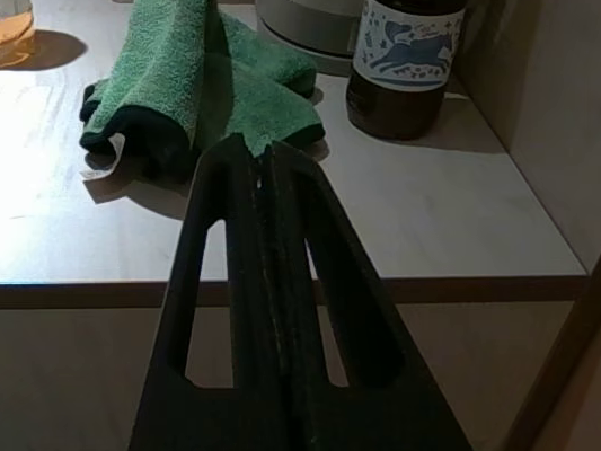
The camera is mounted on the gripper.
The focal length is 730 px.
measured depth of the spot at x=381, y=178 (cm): 46
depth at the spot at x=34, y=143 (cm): 45
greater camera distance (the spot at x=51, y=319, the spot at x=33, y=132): spot at x=33, y=132
